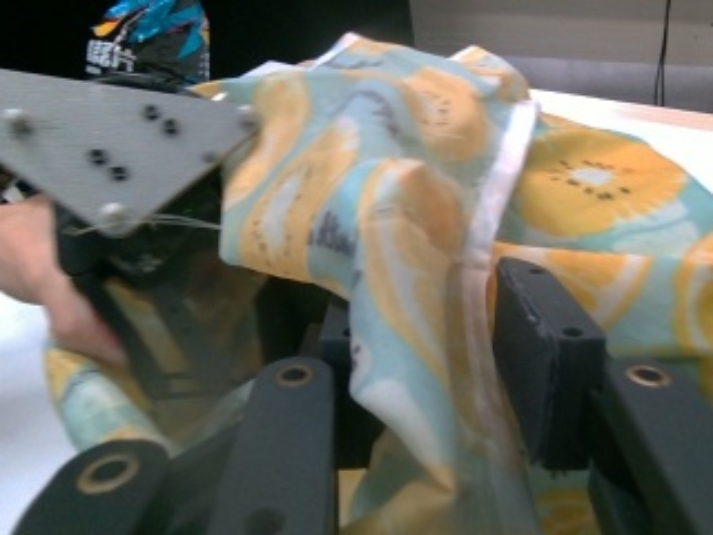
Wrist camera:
Determine whether the point at (x=85, y=264) is located at a distance greater than 8 cm from the camera. Yes or no? yes
What is the depth value of the point at (x=108, y=110)? Round it. 15 cm
Work out how far the point at (x=413, y=424) is from the camera's viewpoint. Round it. 7 cm
hey which is further back, the point at (x=179, y=293) or the point at (x=558, y=429) the point at (x=179, y=293)
From where the camera stands, is the point at (x=152, y=281) or the point at (x=535, y=56) closer? the point at (x=152, y=281)
